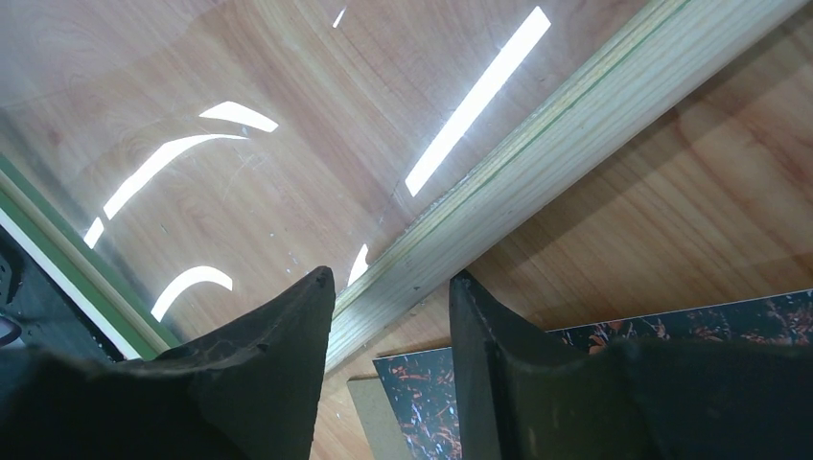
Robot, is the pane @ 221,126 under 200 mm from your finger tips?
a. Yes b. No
a
